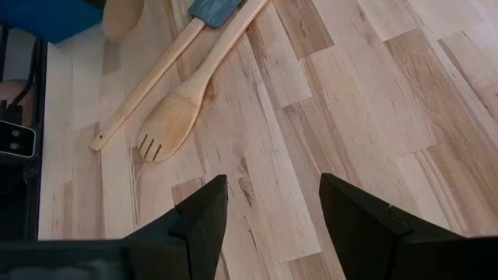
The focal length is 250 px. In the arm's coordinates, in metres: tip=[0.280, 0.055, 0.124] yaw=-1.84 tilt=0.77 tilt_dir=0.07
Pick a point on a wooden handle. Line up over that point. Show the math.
Wooden handle: at (191, 31)
Where the gripper would land: (312, 208)
Gap right in the picture ≈ -0.138 m
Gap up in the picture ≈ 0.227 m
Picture right, in the arm's axes = (cos(yaw), sin(yaw)) = (cos(-1.84), sin(-1.84)) = (-0.266, -0.964)
Picture up, in the arm's axes = (-sin(yaw), cos(yaw)) = (0.964, -0.266)
Move = gap right × picture right + gap up × picture up = -0.138 × (-0.266, -0.964) + 0.227 × (0.964, -0.266) = (0.256, 0.073) m
Goal = tip + move = (0.280, 0.055) + (0.256, 0.073) = (0.536, 0.128) m
Length of the move = √(0.256² + 0.073²) = 0.266 m
Already lined up (within 0.02 m)? 0.266 ≥ 0.02, so no
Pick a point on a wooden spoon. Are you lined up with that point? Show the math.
Wooden spoon: at (120, 26)
Where the gripper would land: (312, 208)
Gap right in the picture ≈ -0.210 m
Gap up in the picture ≈ 0.217 m
Picture right, in the arm's axes = (cos(yaw), sin(yaw)) = (cos(-1.84), sin(-1.84)) = (-0.266, -0.964)
Picture up, in the arm's axes = (-sin(yaw), cos(yaw)) = (0.964, -0.266)
Move = gap right × picture right + gap up × picture up = -0.210 × (-0.266, -0.964) + 0.217 × (0.964, -0.266) = (0.265, 0.145) m
Goal = tip + move = (0.280, 0.055) + (0.265, 0.145) = (0.545, 0.200) m
Length of the move = √(0.265² + 0.145²) = 0.302 m
Lined up (within 0.02 m)? 0.302 ≥ 0.02, so no
